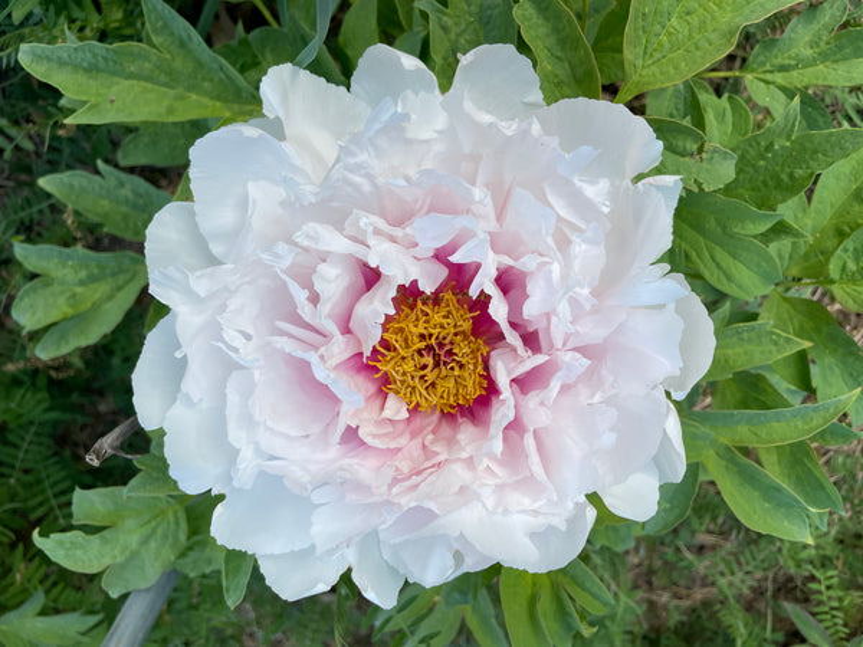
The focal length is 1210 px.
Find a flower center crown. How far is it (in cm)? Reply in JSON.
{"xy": [432, 354], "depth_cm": 40.6}
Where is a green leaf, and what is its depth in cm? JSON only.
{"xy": [771, 421], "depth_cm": 44.1}
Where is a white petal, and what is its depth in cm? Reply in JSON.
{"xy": [233, 181], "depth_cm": 37.6}
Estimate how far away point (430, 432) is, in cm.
41.3
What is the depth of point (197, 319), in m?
0.376
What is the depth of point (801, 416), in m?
0.433
